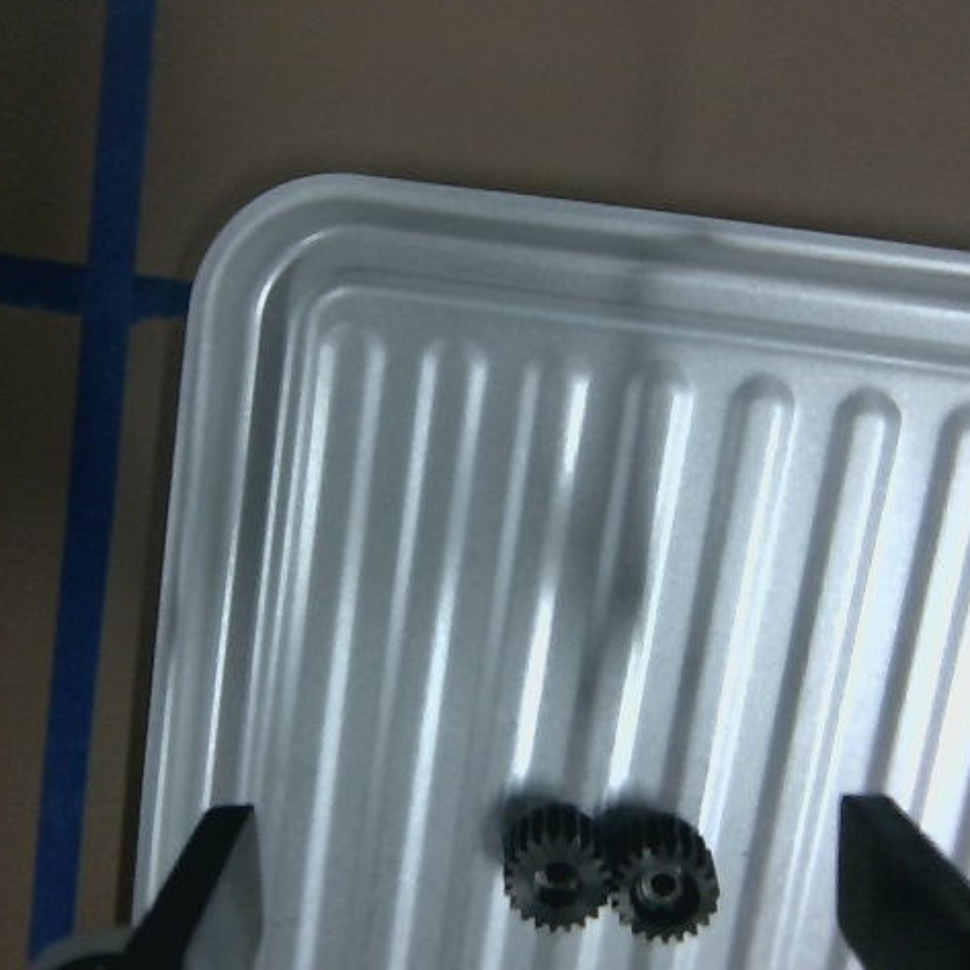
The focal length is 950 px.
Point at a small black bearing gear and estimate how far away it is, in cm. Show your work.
Position in the image: (556, 872)
Edge pixels: (505, 881), (602, 854)
Apparent size = √((602 - 505)² + (881 - 854)²) = 101 px
Physical size ≈ 2.0 cm
Depth = focal length · physical size / apparent size = 950 · 2.0 / 101 = 18.8 cm
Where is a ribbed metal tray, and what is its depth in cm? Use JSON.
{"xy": [593, 507], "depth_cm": 19.0}
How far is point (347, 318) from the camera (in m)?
0.19
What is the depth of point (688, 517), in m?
0.19
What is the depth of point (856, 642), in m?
0.19
